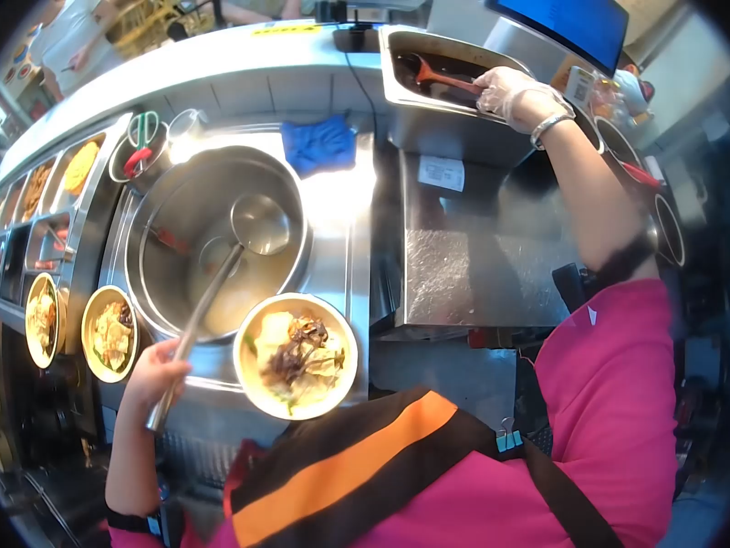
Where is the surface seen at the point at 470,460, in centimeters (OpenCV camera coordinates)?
(9.1, 15.9, 18.9)

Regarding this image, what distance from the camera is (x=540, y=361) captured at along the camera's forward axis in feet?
0.83

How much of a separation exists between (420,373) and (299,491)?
3.476 ft

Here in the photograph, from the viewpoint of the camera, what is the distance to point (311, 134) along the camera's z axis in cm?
56.4

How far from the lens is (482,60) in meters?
0.42

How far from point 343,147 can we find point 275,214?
0.24m

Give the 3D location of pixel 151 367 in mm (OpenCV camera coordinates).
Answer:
(-259, 107, 250)

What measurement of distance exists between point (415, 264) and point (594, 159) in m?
0.28

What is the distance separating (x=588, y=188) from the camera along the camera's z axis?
19.9cm

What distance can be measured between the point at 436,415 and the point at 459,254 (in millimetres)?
250

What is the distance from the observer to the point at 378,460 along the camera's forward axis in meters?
0.20

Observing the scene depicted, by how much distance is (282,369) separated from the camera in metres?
0.38

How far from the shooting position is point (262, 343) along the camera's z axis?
40.2cm

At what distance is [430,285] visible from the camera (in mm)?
397

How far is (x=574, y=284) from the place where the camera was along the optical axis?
8.66 inches

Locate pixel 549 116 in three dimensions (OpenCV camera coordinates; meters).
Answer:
(0.180, -0.158, 0.198)

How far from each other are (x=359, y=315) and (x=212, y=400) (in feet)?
3.27
